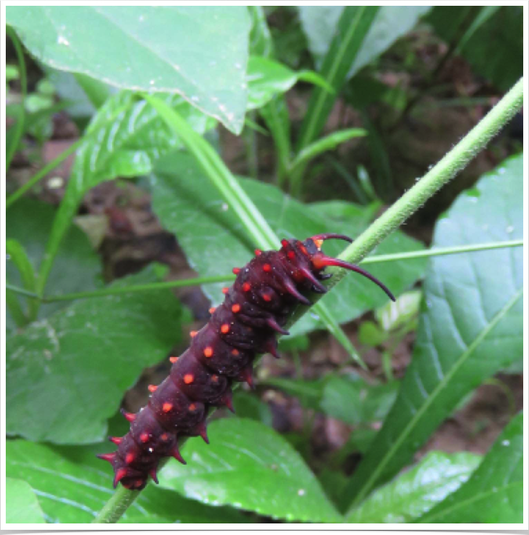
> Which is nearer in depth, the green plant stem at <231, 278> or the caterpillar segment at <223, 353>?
The caterpillar segment is nearer the lens.
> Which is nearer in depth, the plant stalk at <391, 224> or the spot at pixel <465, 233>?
The plant stalk at <391, 224> is nearer the lens.
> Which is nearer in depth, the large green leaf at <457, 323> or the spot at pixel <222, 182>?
The spot at pixel <222, 182> is nearer the lens.
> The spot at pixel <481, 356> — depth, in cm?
Approximately 14.9 cm.
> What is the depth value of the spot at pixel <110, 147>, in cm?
Maybe 15.3 cm.
